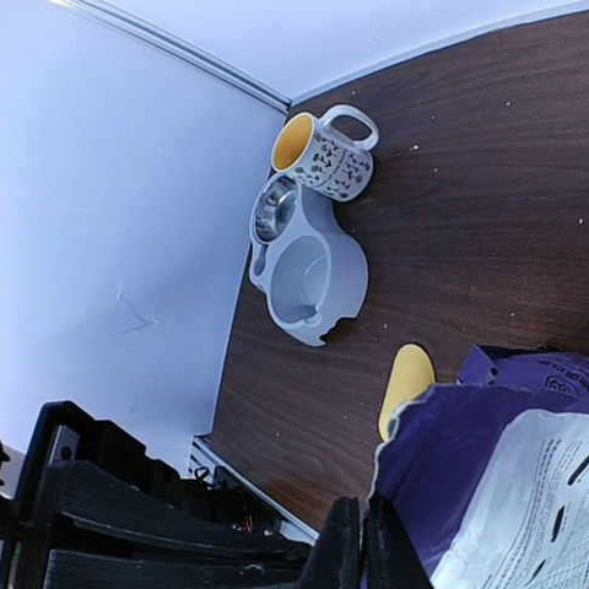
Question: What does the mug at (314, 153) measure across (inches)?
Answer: 5.2 in

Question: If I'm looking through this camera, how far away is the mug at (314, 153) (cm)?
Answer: 50.0 cm

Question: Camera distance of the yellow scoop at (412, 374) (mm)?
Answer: 439 mm

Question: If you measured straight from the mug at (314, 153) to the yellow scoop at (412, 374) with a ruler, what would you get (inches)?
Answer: 11.4 in

